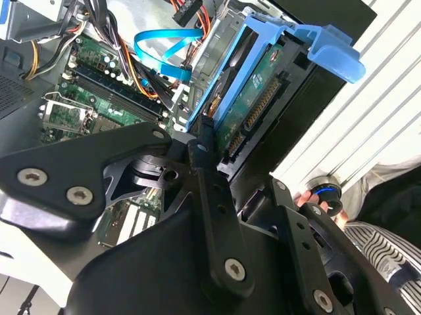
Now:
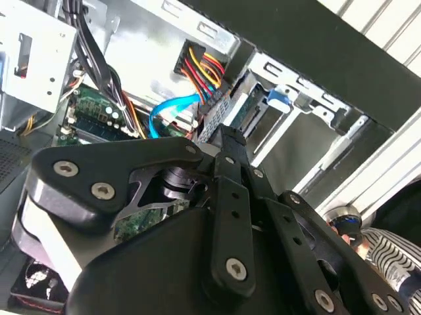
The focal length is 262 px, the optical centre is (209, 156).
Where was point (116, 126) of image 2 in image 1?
[113, 75]
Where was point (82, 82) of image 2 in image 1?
[84, 33]
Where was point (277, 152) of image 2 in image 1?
hidden
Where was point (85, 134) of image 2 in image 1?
[84, 79]
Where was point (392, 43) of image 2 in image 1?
hidden
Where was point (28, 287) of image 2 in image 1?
hidden
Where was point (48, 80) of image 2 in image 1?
out of view
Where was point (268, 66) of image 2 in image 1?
out of view
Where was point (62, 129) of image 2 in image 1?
[64, 74]
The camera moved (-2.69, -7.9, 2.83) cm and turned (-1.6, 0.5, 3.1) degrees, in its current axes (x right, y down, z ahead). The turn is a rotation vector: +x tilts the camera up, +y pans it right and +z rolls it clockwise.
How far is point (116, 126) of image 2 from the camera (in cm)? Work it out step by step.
Same point in image 1: (113, 75)
Lens distortion: small
Corrected for the turn = (113, 75) rotated by (1.6, -0.5, -3.1) degrees = (105, 72)
Parallax in y = 72 - 126 = -54 px
Pixels from centre = 72 - 156 = -84 px
Depth = (focal length * move down - pixels from centre * move ahead) / parallax = (262 * (-7.9) - (-84) * 2.83) / (-54) = (-2069.8 - (-237.72)) / (-54) = -1832.08 / (-54) = 33.9 cm
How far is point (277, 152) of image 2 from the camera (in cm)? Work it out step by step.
Same point in image 1: hidden, so can't triangulate
Depth by eye: about 31.4 cm
